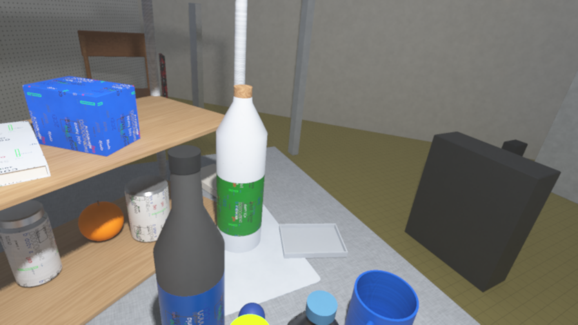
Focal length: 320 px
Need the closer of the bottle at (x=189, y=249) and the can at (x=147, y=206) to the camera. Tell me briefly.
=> Closer: the bottle
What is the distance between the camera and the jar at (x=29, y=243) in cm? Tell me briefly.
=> Estimated at 45.9 cm.
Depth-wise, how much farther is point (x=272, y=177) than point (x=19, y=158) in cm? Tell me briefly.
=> Point (x=272, y=177) sits 52.7 cm further back.
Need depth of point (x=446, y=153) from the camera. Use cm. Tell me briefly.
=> Depth: 151.7 cm.
